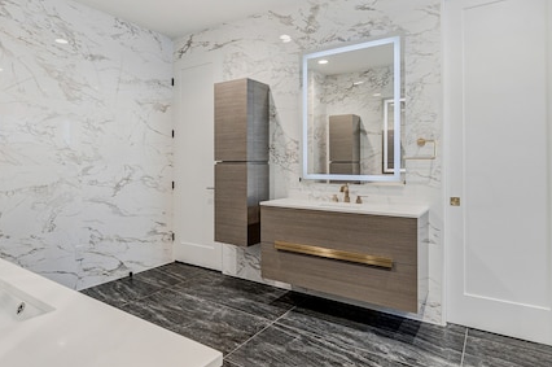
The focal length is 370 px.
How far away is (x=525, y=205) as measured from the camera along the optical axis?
2746mm

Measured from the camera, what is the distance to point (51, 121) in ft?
10.4

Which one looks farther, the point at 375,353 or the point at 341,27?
the point at 341,27

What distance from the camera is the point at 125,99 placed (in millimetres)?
3836

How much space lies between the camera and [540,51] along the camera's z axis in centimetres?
264

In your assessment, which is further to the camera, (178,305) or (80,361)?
(178,305)

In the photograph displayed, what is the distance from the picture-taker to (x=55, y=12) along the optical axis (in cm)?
316

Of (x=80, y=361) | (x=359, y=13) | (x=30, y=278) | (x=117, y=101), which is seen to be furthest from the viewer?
(x=117, y=101)

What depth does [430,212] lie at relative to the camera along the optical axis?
2.99 meters

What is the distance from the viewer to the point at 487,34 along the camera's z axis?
2780mm

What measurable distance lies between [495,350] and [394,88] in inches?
78.3

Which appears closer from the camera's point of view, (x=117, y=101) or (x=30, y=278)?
(x=30, y=278)

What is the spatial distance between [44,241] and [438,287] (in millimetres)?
3365

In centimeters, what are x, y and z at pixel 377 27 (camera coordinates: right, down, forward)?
(85, -132, 310)

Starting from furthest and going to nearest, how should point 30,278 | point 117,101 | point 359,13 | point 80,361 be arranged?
point 117,101
point 359,13
point 30,278
point 80,361

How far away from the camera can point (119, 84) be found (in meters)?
3.76

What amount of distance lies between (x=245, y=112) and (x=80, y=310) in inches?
103

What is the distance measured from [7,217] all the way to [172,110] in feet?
7.11

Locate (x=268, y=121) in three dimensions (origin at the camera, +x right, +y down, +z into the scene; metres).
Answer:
(-0.09, -0.65, 3.75)

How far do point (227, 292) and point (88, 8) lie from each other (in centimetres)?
315

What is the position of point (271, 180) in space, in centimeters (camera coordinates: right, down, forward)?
(-6, -4, 377)

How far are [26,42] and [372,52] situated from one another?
3002 mm

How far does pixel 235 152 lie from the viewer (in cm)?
351
